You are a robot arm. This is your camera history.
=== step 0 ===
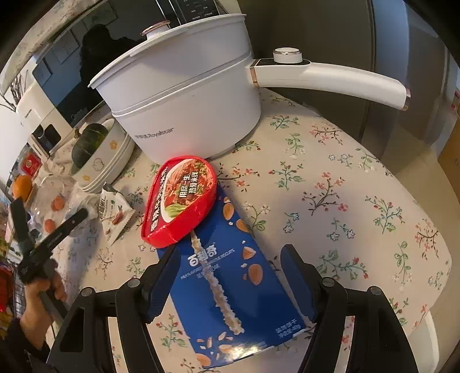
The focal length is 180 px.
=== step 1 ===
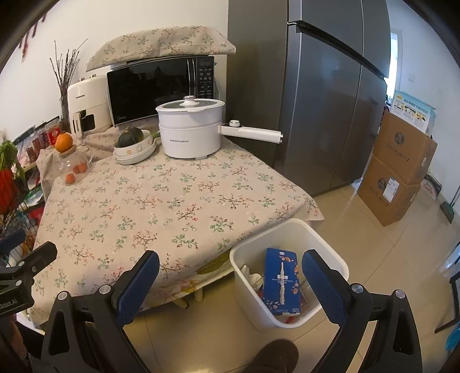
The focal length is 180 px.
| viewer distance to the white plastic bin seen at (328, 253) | 37.2 cm |
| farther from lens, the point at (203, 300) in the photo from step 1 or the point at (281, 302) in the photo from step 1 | the point at (203, 300) in the photo from step 1 |
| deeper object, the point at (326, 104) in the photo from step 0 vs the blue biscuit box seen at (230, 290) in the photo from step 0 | the point at (326, 104) in the photo from step 0 |
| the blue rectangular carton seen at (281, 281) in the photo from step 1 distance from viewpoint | 38.1 cm |
